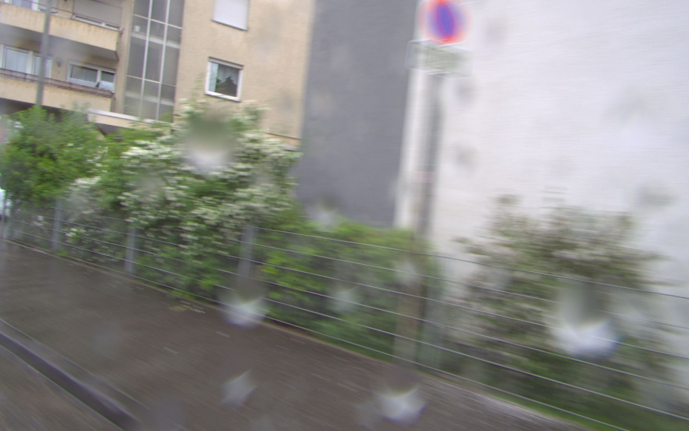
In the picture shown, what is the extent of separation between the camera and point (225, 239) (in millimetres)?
5292

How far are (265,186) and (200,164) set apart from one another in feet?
4.86

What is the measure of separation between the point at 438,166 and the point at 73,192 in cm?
645

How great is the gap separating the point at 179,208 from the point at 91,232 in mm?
2775

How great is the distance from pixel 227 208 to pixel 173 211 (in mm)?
1112

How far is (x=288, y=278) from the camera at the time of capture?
4.74 meters

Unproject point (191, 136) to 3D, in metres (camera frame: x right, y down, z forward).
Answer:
(-2.19, -1.09, 5.93)

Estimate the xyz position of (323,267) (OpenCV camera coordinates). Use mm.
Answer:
(-230, 565, 4512)

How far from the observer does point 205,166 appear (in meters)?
6.09

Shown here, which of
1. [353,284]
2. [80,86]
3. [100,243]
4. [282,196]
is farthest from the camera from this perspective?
[80,86]

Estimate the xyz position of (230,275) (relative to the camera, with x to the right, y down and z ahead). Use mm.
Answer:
(-1497, 757, 5328)

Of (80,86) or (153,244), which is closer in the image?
(153,244)

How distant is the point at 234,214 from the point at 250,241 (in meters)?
0.37

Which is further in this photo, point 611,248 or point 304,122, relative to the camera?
point 304,122

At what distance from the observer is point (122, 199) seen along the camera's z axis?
6070 millimetres

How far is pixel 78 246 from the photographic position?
7553 mm

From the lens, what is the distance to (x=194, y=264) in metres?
5.43

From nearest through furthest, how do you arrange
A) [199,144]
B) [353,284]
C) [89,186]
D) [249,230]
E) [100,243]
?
[353,284] < [249,230] < [199,144] < [89,186] < [100,243]

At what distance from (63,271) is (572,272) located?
7547 mm

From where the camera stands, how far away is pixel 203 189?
17.9ft

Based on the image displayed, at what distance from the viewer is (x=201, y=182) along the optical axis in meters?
5.77

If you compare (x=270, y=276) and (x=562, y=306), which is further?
(x=270, y=276)

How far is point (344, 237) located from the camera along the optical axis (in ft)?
15.5
